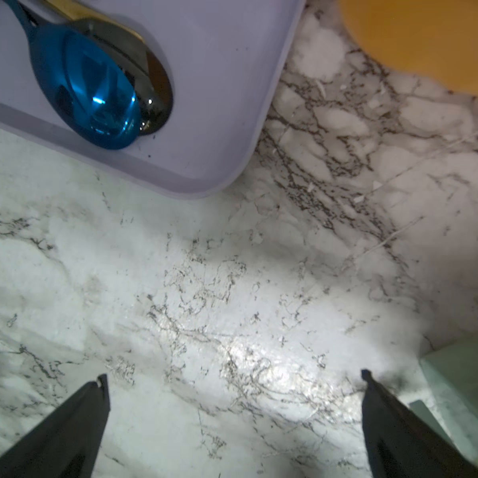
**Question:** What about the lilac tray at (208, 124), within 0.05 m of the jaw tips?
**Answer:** no

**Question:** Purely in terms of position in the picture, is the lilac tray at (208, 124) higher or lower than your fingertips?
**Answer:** higher

